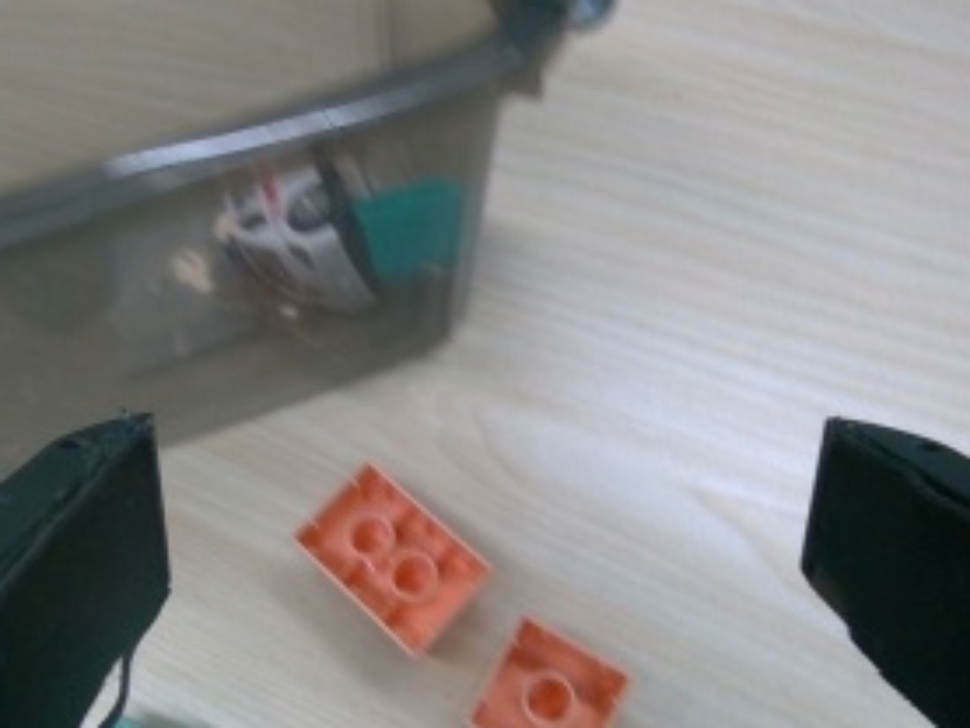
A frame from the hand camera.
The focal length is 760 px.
If someone said the smaller orange brick near (551, 701) is to the right of the orange four-stud building brick near (393, 558) in this photo, would they be wrong?
no
To tow the smaller orange brick near (551, 701) farther from the orange four-stud building brick near (393, 558), which way should the robot drag it, left or right?
right
